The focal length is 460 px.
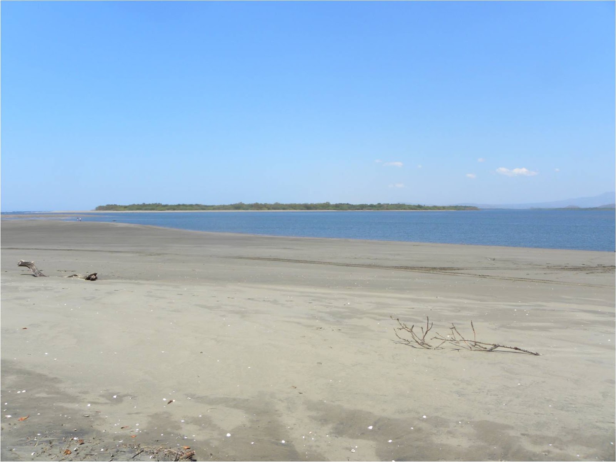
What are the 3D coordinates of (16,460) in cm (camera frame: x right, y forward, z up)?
(-248, 391, -195)

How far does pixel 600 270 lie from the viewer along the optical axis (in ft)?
62.5

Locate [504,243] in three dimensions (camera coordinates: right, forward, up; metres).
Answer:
(14.46, 33.88, -0.95)

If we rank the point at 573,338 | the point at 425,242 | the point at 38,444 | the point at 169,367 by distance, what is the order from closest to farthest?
the point at 38,444 < the point at 169,367 < the point at 573,338 < the point at 425,242

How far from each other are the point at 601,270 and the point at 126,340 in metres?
19.3

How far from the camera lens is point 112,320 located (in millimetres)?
8312

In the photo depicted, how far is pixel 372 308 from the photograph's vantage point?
1010 cm

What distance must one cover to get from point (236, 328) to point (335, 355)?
208 cm

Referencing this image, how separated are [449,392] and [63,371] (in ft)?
16.1

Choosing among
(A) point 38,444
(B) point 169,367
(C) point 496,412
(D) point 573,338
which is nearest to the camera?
(A) point 38,444

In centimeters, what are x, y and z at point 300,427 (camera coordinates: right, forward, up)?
(-7, 471, -202)

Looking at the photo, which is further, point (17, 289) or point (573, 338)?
point (17, 289)

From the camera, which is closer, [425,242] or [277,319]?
[277,319]

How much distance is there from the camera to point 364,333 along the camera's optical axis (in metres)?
7.95

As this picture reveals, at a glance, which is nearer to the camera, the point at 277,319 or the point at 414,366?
the point at 414,366

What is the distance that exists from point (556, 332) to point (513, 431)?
14.4 ft

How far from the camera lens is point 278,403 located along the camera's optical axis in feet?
17.2

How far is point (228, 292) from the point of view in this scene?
38.7ft

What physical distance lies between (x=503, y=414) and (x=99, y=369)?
5.01 meters

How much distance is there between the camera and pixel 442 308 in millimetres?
10297

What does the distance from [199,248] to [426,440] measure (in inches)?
939

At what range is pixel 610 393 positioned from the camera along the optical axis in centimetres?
556

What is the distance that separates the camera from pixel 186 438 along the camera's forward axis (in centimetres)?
443
